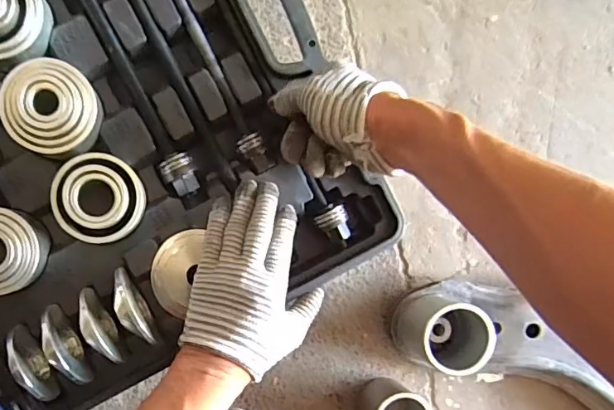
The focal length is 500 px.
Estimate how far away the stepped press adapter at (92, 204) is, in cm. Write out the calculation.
Edge pixels: (49, 198), (146, 198)
Actual size ≈ 8.7 cm
Apparent size = 146 − 49 = 97 px
Distance = focal length × actual size ÷ apparent size = 500 × 8.7 ÷ 97 = 44.8 cm
